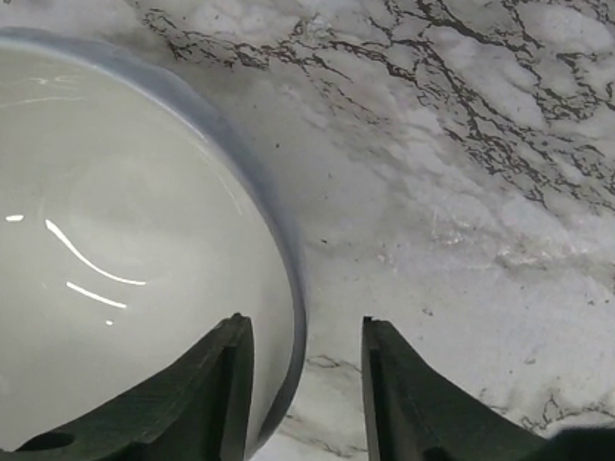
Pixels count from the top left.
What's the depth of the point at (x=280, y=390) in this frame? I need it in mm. 143 mm
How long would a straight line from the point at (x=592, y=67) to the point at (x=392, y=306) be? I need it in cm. 9.3 cm
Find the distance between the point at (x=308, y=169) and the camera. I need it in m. 0.177 m
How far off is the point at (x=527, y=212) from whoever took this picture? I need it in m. 0.175 m
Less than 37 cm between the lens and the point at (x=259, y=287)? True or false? True
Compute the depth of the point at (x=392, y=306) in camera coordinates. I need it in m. 0.193 m
